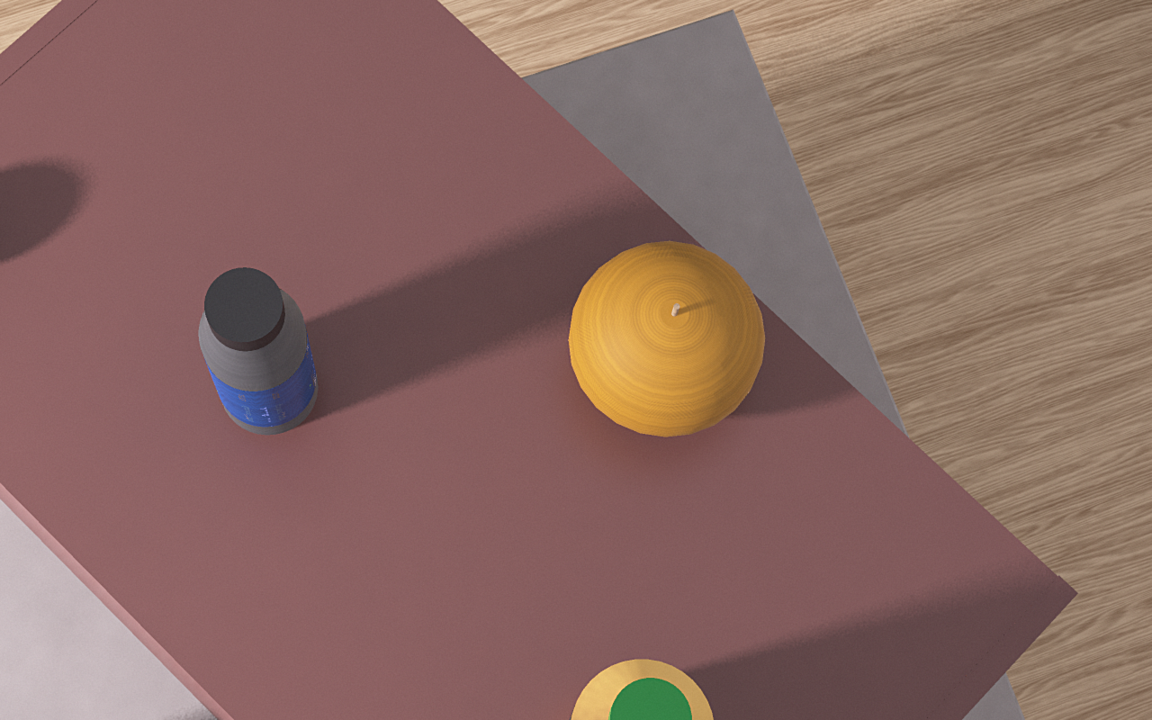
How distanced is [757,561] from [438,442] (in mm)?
147

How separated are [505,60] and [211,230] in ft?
3.922

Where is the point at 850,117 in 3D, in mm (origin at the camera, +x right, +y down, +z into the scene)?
(259, -229, 2209)

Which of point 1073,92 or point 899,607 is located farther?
point 1073,92

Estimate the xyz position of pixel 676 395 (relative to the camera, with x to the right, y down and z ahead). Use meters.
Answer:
(0.041, 0.015, 0.960)

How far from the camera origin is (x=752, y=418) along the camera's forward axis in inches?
40.39

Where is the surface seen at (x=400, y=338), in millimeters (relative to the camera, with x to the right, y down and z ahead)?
(-77, -9, 1028)

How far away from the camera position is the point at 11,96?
3.442ft

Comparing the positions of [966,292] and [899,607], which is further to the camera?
[966,292]

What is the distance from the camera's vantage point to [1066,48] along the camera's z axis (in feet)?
7.343

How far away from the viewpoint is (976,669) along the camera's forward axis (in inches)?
39.40

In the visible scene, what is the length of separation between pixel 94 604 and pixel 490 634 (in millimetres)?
484

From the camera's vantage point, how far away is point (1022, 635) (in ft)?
3.299

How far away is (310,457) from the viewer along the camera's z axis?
1012 mm

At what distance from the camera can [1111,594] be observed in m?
2.099

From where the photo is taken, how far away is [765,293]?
147.9cm

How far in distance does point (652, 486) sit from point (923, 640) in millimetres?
133

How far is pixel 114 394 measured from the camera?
101.5cm

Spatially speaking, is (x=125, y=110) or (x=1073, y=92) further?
(x=1073, y=92)

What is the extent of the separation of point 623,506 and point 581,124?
53.6 cm

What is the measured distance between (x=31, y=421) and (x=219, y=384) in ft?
0.348
